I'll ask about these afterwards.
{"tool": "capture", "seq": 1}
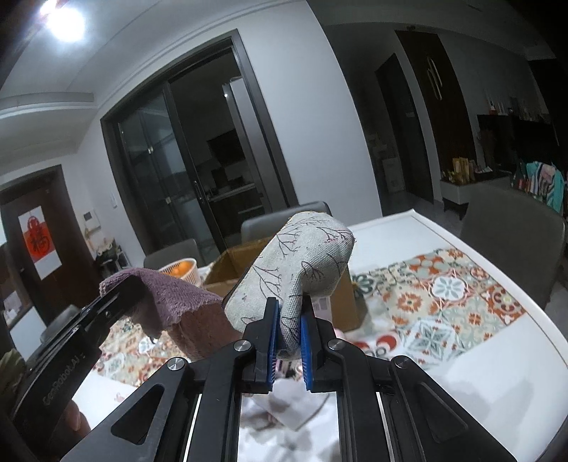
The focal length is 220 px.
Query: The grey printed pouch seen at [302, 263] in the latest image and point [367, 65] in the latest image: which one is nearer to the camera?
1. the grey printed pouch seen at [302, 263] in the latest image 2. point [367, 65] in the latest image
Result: 1. the grey printed pouch seen at [302, 263] in the latest image
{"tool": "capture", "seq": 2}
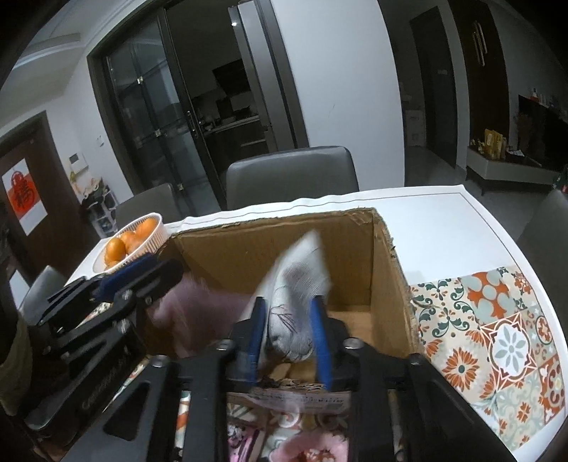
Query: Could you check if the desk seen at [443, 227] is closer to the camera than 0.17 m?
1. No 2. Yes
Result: 1. No
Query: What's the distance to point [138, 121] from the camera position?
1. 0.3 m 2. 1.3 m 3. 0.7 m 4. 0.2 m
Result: 2. 1.3 m
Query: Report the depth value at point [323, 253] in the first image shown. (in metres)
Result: 0.1 m
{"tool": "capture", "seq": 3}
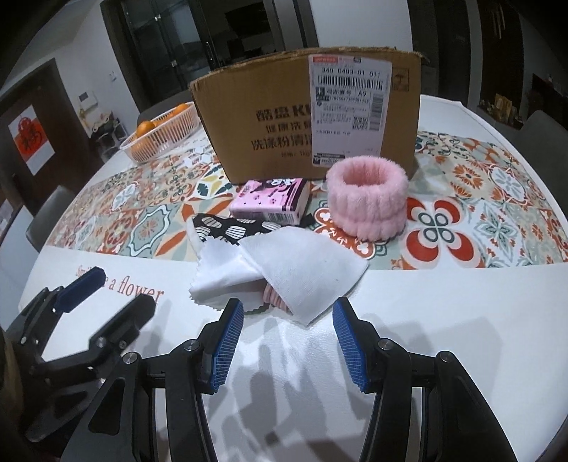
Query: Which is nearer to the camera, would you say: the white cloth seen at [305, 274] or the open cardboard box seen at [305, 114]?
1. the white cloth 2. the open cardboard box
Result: 1. the white cloth
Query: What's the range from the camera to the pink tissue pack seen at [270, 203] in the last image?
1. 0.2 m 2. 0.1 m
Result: 1. 0.2 m
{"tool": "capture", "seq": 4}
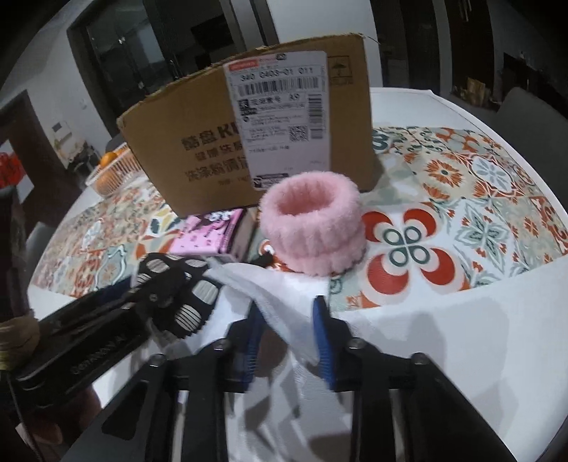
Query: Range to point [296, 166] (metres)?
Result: 0.2 m
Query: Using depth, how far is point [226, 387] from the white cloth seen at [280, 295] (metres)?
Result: 0.1 m
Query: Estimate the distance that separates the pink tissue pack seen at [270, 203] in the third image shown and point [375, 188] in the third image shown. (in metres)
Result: 0.1 m
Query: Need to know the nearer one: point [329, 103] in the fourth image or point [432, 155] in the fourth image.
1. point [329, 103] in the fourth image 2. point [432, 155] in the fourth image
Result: 1. point [329, 103] in the fourth image
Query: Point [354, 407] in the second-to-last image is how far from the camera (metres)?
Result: 0.1 m
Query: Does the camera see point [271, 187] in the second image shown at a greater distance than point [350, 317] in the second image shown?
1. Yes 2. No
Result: 1. Yes
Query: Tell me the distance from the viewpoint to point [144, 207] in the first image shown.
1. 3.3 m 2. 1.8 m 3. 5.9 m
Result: 2. 1.8 m
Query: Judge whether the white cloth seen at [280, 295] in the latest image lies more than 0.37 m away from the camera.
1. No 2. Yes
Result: 1. No
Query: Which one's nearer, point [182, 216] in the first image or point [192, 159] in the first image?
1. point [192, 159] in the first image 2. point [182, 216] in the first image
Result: 1. point [192, 159] in the first image
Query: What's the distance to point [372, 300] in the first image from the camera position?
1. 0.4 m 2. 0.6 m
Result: 1. 0.4 m
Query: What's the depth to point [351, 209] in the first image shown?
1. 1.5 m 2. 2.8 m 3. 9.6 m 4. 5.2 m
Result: 1. 1.5 m
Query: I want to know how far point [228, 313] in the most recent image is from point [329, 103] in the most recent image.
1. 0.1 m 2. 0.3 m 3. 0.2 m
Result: 3. 0.2 m
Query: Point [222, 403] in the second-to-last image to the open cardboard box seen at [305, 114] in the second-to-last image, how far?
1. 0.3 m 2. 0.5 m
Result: 1. 0.3 m
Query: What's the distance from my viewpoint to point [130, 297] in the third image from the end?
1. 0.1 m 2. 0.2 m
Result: 1. 0.1 m
